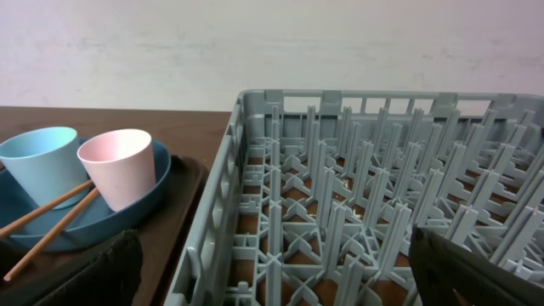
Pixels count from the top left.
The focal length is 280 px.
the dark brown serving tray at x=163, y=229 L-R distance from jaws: left by 121 millimeters
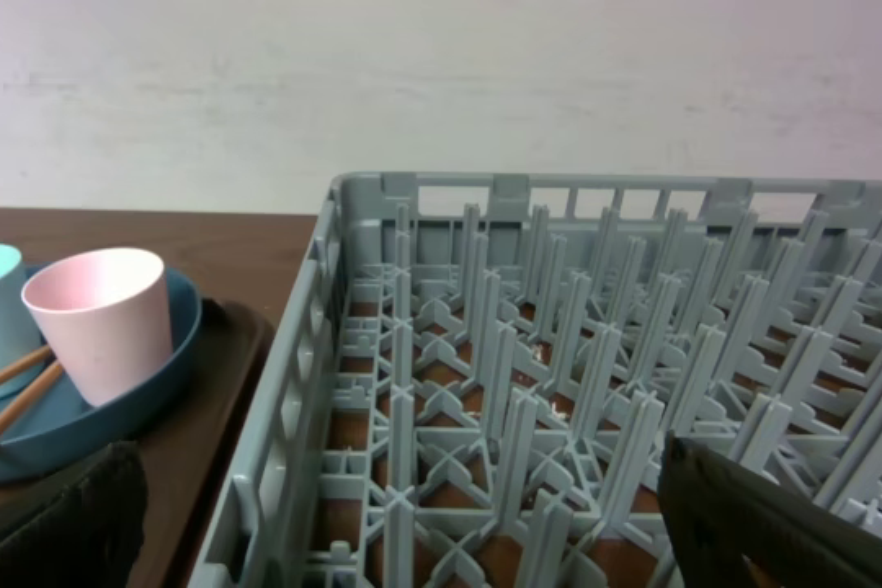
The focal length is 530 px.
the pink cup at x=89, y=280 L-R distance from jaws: left by 191 millimeters
